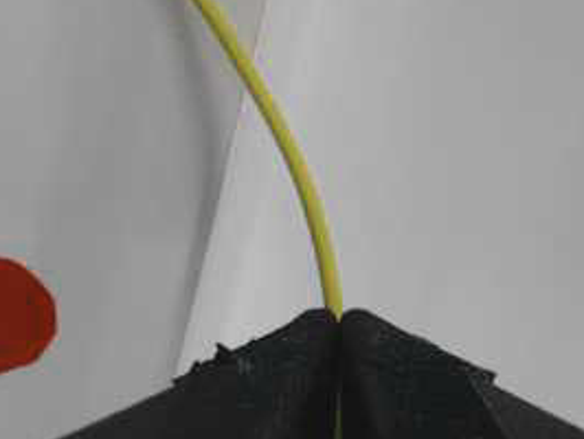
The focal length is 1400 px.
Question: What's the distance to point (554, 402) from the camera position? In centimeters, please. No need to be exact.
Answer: I'd estimate 21 cm.

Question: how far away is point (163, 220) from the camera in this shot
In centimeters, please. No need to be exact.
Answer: 19 cm.

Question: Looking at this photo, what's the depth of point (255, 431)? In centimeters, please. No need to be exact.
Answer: 10 cm or so.

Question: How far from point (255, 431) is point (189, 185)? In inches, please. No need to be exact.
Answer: Around 4 in.

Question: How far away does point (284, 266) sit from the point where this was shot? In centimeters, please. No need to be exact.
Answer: It's about 21 cm away.

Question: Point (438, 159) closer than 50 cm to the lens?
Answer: Yes.

